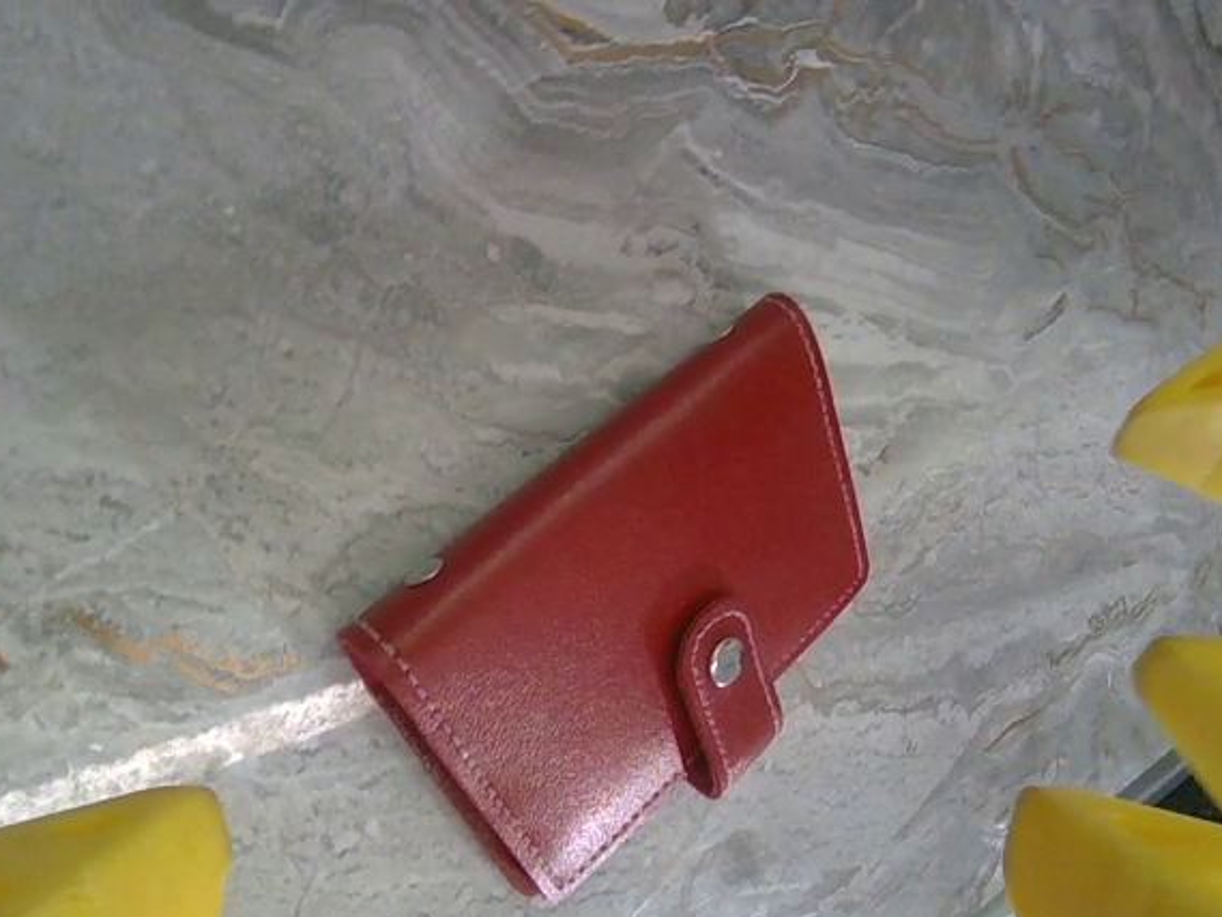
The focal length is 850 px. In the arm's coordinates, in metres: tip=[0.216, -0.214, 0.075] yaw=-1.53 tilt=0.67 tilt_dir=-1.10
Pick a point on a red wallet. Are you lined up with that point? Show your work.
Red wallet: at (585, 656)
Going straight down, the gripper lands at: (431, 692)
Offset right in the image ≈ 0.028 m
Offset up in the image ≈ 0.000 m
Image right, in the arm's axes = (cos(yaw), sin(yaw)) = (cos(-1.53), sin(-1.53)) = (0.041, -0.999)
Image up, in the arm's axes = (-sin(yaw), cos(yaw)) = (0.999, 0.041)
Move = offset right × image right + offset up × image up = 0.028 × (0.041, -0.999) + 0.000 × (0.999, 0.041) = (0.001, -0.028) m
Target = tip + move = (0.216, -0.214) + (0.001, -0.028) = (0.217, -0.242) m
Distance to move = √(0.001² + (-0.028)²) = 0.028 m
Lined up (within 0.02 m)? 0.028 ≥ 0.02, so no
